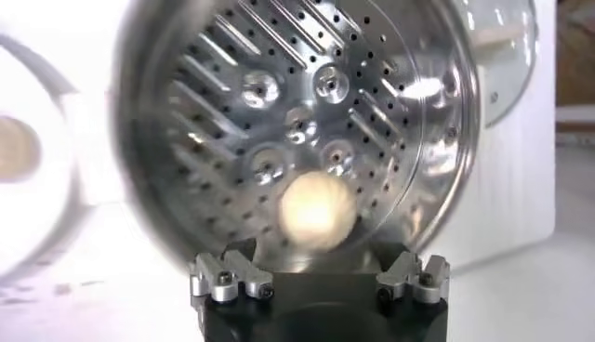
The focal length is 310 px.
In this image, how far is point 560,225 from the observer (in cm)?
59.3

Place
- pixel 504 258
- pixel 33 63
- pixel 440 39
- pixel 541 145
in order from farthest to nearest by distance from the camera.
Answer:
pixel 541 145
pixel 504 258
pixel 33 63
pixel 440 39

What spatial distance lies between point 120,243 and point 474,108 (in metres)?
0.482

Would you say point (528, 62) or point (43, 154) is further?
point (528, 62)

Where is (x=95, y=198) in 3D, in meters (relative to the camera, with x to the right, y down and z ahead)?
(-0.280, 0.035, 0.411)

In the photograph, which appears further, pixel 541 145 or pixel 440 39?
pixel 541 145

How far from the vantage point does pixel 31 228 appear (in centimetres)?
39.9

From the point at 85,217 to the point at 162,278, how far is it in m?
0.136

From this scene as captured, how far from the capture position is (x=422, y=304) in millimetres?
143

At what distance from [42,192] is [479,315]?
0.618 metres

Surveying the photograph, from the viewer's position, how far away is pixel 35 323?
0.417 metres

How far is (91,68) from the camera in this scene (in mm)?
398

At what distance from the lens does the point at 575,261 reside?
49.1cm

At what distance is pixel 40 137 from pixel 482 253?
29.76 inches

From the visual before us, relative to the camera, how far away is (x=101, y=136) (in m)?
0.406

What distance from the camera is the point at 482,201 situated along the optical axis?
0.591 meters

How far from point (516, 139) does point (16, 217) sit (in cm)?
83.0

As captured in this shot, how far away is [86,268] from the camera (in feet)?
1.392

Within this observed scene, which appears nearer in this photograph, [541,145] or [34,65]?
[34,65]

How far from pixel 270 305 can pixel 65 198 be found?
1.319 ft

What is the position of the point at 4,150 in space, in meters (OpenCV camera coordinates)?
(-0.373, -0.028, 0.380)

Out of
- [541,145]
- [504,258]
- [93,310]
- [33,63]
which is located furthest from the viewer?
[541,145]

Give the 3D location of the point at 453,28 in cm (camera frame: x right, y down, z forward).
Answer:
(14.6, -13.8, 29.0)
